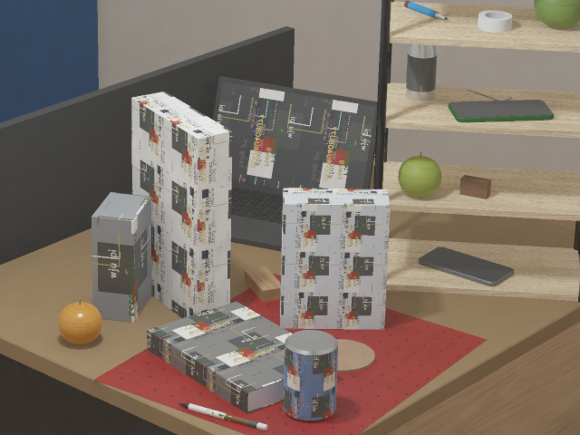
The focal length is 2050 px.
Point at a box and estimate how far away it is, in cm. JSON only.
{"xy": [121, 256], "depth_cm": 307.2}
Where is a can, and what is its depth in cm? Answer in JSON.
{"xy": [310, 375], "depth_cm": 280.5}
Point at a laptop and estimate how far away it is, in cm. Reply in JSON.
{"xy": [290, 149], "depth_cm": 355.6}
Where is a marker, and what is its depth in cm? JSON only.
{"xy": [423, 10], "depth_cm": 317.8}
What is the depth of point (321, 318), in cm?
309.9
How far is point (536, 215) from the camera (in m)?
3.171
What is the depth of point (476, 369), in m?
3.010
